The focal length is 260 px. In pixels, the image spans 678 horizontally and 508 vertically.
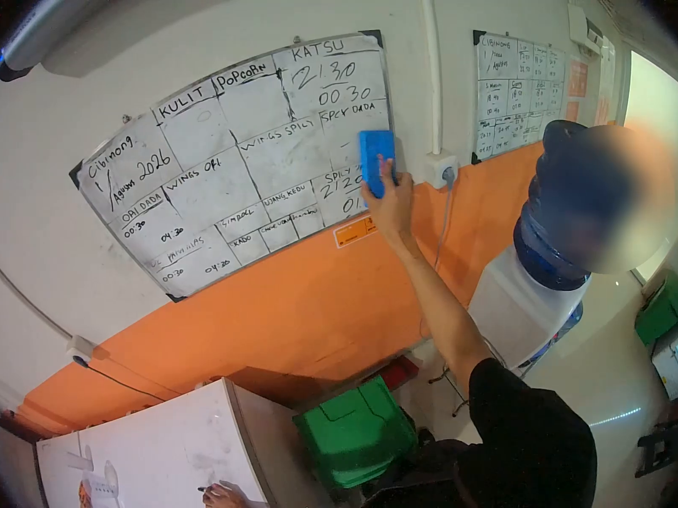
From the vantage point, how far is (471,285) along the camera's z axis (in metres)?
1.207

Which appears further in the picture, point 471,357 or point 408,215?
point 408,215

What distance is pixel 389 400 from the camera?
845 millimetres

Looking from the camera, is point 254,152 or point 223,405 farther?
point 223,405

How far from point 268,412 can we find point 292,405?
0.507 meters

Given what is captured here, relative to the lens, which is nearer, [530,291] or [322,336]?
[530,291]

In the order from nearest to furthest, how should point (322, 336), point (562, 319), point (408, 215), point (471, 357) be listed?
point (471, 357) < point (408, 215) < point (562, 319) < point (322, 336)

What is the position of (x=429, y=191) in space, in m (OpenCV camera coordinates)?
(0.248, -0.173, 0.672)

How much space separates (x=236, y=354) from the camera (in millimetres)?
767

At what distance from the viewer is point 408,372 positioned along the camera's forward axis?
132.1cm

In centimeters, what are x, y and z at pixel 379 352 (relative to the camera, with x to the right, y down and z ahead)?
(20.7, 50.2, 125.4)

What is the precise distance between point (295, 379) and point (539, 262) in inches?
44.20

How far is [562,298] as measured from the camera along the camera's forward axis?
50.7 centimetres

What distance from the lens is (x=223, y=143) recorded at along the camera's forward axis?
374 millimetres

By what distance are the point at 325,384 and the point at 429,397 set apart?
0.589 meters

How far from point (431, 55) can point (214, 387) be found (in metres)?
1.069

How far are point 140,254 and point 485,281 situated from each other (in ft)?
2.917

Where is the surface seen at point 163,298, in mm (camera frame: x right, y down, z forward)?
(-415, 101, 505)

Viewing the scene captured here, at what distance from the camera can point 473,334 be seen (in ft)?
1.165

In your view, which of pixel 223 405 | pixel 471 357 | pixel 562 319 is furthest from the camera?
pixel 223 405

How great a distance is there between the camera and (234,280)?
586mm

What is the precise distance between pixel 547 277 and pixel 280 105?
2.320 ft

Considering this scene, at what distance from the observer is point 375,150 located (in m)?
0.474
